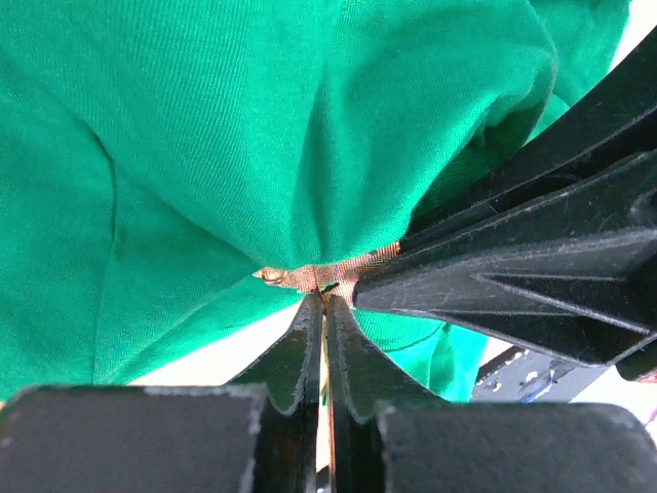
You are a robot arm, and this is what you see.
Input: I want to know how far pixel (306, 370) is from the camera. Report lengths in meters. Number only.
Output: 0.086
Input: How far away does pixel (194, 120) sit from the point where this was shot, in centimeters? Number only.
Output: 10.0
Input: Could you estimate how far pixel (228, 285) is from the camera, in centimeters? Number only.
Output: 14.0
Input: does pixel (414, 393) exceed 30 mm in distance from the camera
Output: yes
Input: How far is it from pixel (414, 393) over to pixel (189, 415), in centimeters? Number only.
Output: 5.1
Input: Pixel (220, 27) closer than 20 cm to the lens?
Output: yes
